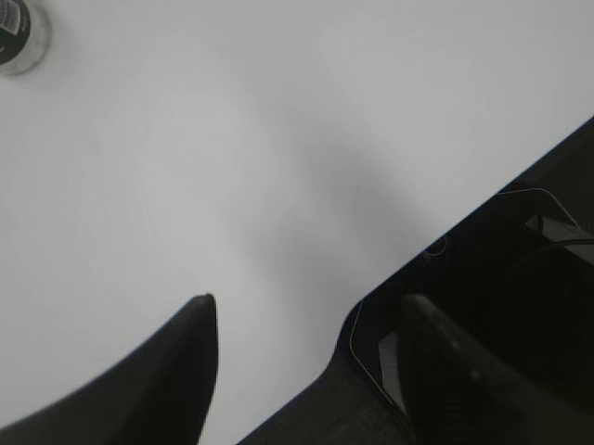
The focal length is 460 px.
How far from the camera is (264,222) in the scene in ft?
1.10

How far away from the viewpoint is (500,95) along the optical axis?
0.33m

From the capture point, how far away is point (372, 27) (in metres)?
0.33

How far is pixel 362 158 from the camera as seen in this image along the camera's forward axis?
0.33m

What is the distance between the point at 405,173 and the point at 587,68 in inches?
5.95

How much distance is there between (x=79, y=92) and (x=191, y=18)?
0.10 metres

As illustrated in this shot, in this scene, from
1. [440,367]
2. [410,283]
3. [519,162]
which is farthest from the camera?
[410,283]

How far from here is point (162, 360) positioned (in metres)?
0.09

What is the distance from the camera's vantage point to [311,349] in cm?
33.3

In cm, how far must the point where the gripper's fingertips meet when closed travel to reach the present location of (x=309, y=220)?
21.4

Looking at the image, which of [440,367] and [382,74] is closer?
[440,367]

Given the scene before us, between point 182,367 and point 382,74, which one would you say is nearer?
point 182,367

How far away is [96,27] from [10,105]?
85mm

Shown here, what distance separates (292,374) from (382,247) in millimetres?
113

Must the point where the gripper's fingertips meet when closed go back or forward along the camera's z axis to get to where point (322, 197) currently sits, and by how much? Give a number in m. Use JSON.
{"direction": "forward", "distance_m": 0.213}

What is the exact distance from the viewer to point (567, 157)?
1.05m

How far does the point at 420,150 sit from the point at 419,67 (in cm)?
6.1

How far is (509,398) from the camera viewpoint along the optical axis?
7.3 cm

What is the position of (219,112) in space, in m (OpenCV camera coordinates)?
(-0.057, -0.068, 0.335)

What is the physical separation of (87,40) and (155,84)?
0.06 metres

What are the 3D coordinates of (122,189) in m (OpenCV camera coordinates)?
(-0.127, -0.011, 0.336)

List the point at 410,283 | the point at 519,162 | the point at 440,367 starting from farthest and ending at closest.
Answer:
the point at 410,283, the point at 519,162, the point at 440,367

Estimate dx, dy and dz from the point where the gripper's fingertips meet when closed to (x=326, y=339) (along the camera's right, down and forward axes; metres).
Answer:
(0.019, 0.067, 0.212)

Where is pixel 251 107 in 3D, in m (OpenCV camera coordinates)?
(-0.033, -0.072, 0.335)

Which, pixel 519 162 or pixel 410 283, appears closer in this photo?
pixel 519 162

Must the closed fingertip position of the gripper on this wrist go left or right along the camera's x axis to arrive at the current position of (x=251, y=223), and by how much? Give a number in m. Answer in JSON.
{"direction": "left", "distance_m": 0.036}

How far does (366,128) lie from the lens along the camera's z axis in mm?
333
